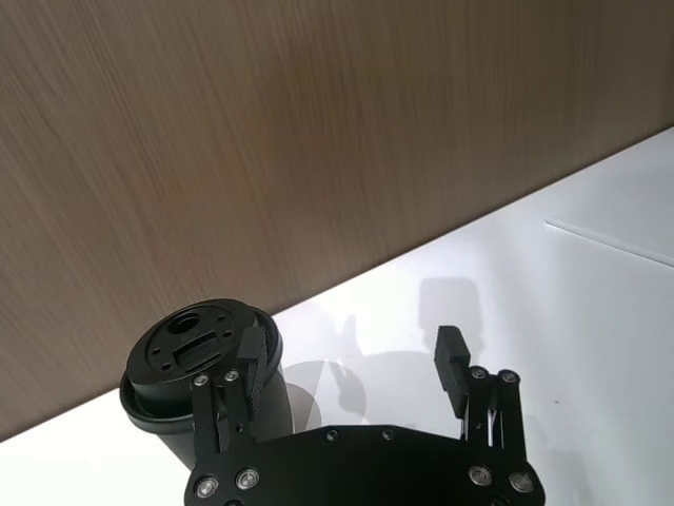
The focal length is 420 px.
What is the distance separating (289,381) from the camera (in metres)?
0.304

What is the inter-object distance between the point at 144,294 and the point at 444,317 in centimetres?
25.5

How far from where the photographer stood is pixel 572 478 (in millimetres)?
221

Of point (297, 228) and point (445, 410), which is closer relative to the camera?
point (445, 410)

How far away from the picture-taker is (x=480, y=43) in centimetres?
40.1

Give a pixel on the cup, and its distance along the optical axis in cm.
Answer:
(191, 353), 22.0 cm

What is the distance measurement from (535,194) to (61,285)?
511mm

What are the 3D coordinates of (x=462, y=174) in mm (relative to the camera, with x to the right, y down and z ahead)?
(141, -89, 459)

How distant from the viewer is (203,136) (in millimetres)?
326

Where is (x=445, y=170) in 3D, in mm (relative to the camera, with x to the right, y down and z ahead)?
(118, -91, 446)

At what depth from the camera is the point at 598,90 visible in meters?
0.498

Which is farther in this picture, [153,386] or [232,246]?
[232,246]

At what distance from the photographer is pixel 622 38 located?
0.478 metres

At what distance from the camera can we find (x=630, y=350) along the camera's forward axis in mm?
291

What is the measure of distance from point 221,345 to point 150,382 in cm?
3.8

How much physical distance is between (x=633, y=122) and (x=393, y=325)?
0.478 meters

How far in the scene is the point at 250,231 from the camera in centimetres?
37.5

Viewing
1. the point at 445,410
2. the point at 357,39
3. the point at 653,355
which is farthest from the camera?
the point at 357,39
